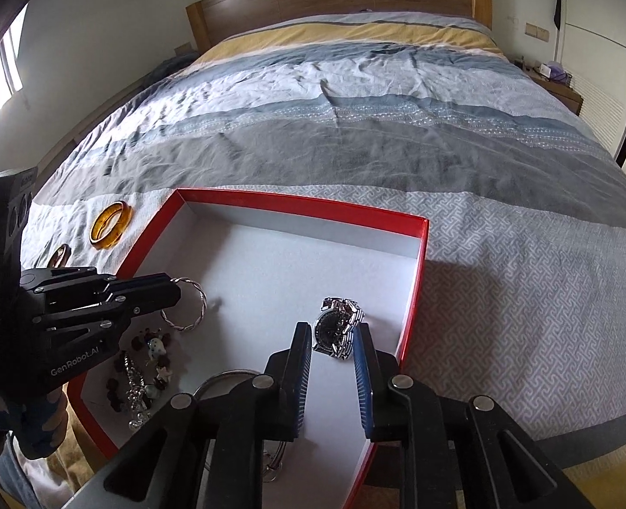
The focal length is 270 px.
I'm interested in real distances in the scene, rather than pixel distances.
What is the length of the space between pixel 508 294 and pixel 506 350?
0.124 feet

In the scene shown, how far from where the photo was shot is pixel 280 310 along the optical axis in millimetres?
164

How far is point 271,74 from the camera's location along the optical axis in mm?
585

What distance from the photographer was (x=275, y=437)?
0.063 m

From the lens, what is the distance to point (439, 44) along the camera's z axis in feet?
2.317

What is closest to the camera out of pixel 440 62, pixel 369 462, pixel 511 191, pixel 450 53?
pixel 369 462

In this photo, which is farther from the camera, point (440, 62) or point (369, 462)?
point (440, 62)

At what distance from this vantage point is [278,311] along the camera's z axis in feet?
0.539

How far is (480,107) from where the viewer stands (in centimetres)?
31.7

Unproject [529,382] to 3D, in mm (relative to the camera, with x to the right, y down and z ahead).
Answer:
(119, 71, 99)

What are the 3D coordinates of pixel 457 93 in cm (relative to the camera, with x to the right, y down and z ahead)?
(24.6, -28.6, 35.7)

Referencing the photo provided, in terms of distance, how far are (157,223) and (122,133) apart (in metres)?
0.716

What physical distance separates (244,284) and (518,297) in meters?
0.184

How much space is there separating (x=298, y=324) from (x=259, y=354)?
2.04 inches

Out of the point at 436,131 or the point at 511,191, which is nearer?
the point at 511,191

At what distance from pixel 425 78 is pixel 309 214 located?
0.472 m

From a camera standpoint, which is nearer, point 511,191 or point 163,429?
point 163,429

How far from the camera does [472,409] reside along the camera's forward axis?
5.8 cm

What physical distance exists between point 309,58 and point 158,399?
33.99 inches

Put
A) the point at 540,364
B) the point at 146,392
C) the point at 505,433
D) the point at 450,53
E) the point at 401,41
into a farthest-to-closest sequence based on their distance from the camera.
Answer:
the point at 401,41 → the point at 450,53 → the point at 146,392 → the point at 540,364 → the point at 505,433

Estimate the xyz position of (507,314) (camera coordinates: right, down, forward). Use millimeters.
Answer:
(116, 35, 127)

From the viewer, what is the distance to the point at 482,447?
0.043 metres

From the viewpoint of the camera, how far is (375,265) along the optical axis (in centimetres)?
16.7
